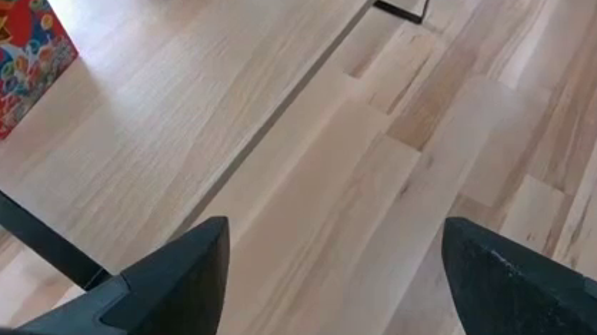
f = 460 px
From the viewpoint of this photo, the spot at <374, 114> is 44.7 centimeters away.
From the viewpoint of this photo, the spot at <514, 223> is 39.1 centimeters away.
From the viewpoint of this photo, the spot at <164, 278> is 7.3 centimeters away.
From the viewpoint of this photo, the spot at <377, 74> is 47.1 centimeters away.
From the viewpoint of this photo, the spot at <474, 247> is 9.0 centimeters away.
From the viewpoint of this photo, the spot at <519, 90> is 46.0 centimeters away.
